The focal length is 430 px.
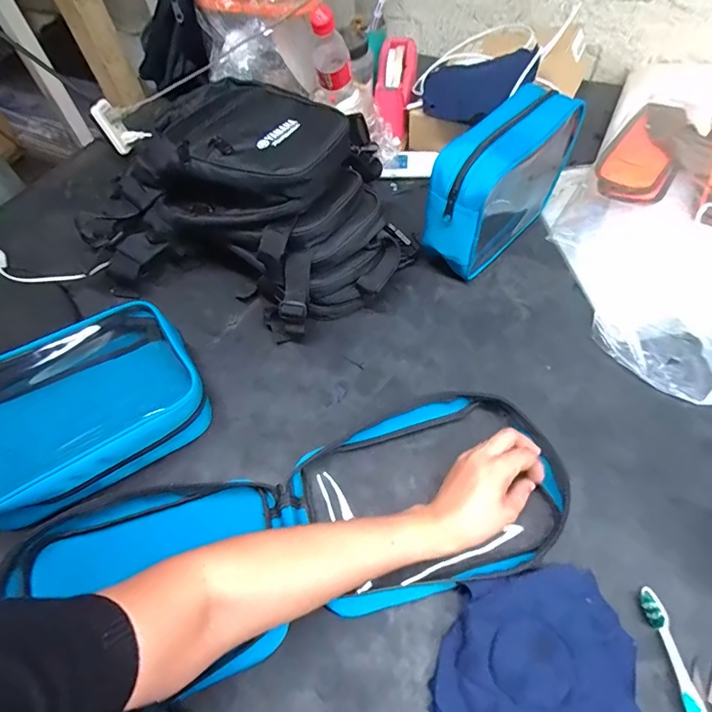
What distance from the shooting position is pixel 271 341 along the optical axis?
1.826ft

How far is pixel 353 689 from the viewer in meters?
0.362

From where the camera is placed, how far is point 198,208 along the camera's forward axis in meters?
0.556

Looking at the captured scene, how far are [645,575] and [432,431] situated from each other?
0.233 metres

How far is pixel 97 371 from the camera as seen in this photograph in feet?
1.736

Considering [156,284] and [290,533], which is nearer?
[290,533]

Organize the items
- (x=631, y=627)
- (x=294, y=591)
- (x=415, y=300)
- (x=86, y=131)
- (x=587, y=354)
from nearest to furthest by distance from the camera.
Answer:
(x=294, y=591) < (x=631, y=627) < (x=587, y=354) < (x=415, y=300) < (x=86, y=131)

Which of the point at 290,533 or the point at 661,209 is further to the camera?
the point at 661,209

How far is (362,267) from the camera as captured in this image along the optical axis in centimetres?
54.6

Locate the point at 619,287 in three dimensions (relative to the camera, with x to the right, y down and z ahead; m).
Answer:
(0.352, -0.091, 0.571)

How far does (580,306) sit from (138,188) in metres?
0.603

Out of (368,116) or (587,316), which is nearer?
(587,316)

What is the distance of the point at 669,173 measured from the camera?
0.568m

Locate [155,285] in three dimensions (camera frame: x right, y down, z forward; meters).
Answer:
(-0.294, -0.103, 0.628)

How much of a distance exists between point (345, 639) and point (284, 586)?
0.370ft

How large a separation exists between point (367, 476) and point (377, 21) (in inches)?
31.78

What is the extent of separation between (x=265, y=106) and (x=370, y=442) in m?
0.433

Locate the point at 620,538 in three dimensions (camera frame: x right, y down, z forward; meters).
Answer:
(0.257, 0.178, 0.417)

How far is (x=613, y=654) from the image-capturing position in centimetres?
36.0

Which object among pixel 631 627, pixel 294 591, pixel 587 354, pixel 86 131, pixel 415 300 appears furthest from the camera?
pixel 86 131

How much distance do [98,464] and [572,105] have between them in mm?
682

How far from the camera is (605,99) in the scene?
812 mm

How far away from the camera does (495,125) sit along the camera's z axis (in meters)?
0.509
